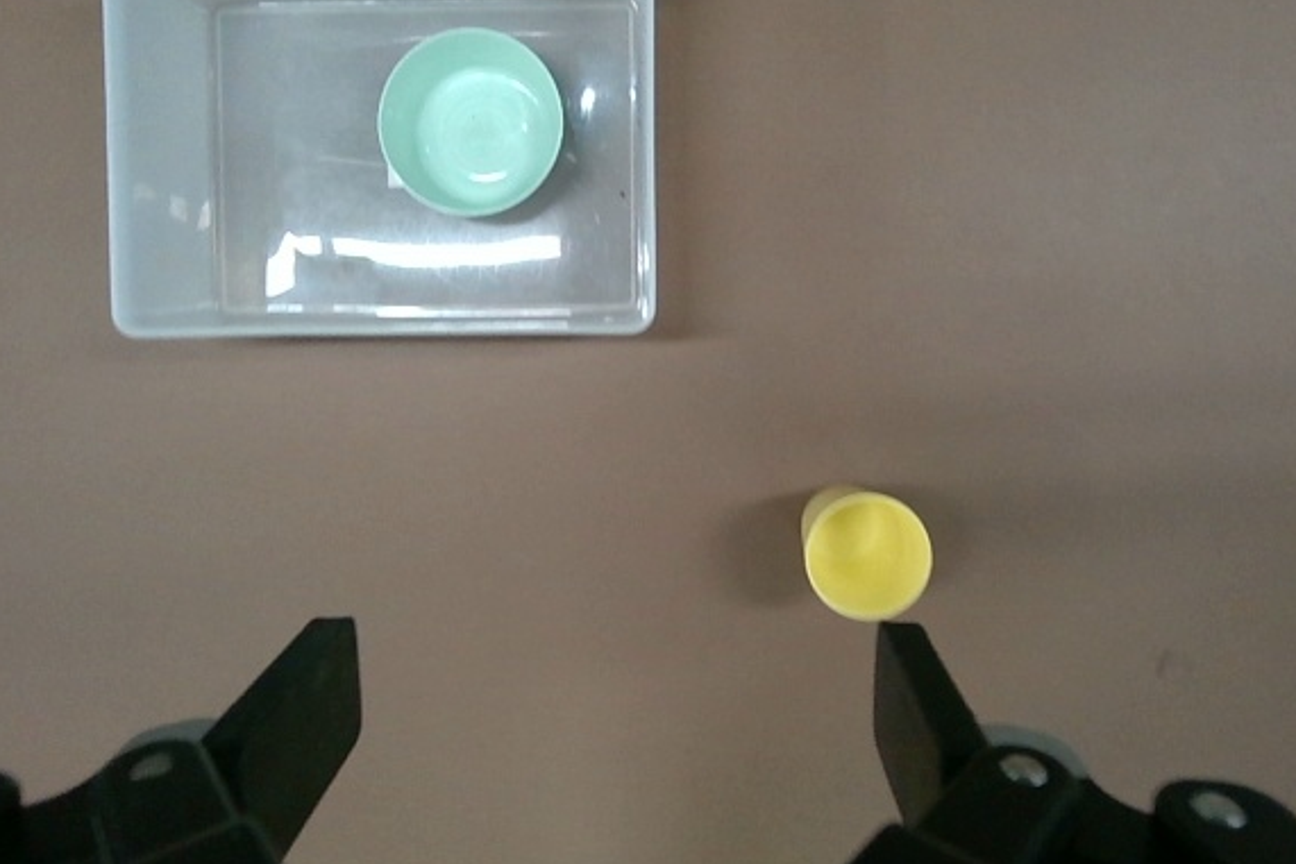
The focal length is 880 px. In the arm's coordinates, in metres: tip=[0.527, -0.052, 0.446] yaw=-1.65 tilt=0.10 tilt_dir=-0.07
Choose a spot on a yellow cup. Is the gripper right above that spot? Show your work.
Yellow cup: at (863, 543)
Spot straight below the gripper: (660, 437)
Error right in the image ≈ 0.133 m
Error up in the image ≈ -0.067 m
Image right, in the arm's axes = (cos(yaw), sin(yaw)) = (cos(-1.65), sin(-1.65)) = (-0.079, -0.997)
Image up, in the arm's axes = (-sin(yaw), cos(yaw)) = (0.997, -0.079)
Move = error right × image right + error up × image up = 0.133 × (-0.079, -0.997) + (-0.067) × (0.997, -0.079) = (-0.077, -0.127) m
Goal = tip + move = (0.527, -0.052) + (-0.077, -0.127) = (0.450, -0.179) m
Distance to move = √((-0.077)² + (-0.127)²) = 0.149 m
Lined up (within 0.02 m)? 0.149 ≥ 0.02, so no
